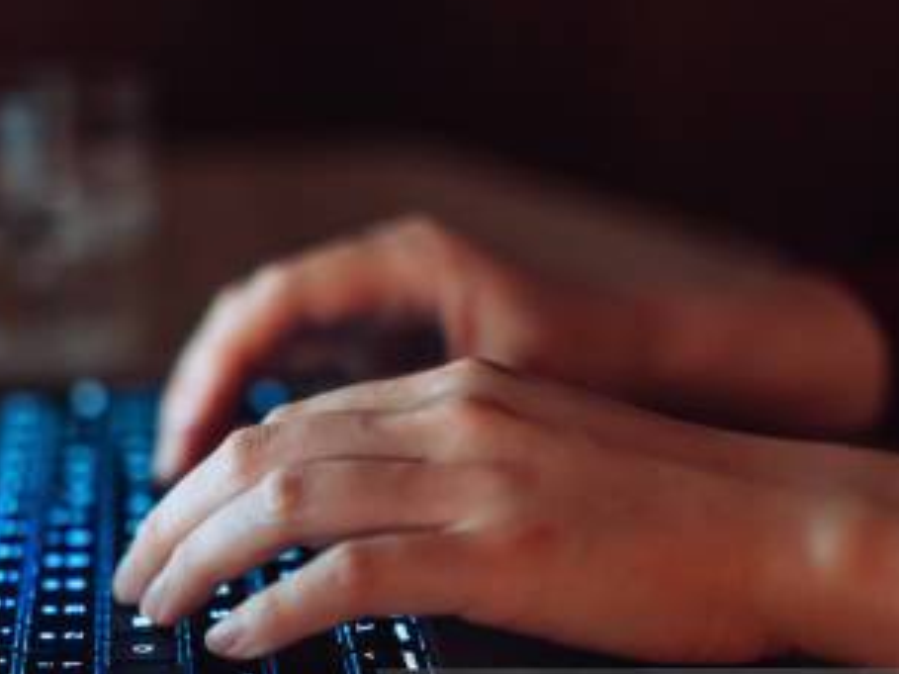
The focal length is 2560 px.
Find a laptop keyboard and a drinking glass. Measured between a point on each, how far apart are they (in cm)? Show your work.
Laptop keyboard: at (75, 610), depth ≈ 55.4 cm
Drinking glass: at (40, 218), depth ≈ 88.0 cm
Offset across the image ≈ 13.1 cm
Depth offset = 88.0 - 55.4 = 32.6 cm
Distance = sqrt(offset across the image^2 + depth offset^2) = sqrt(13.1^2 + 32.6^2) = 35.1 cm
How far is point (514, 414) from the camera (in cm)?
53.7
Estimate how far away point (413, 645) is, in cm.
53.5
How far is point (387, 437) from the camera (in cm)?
53.8
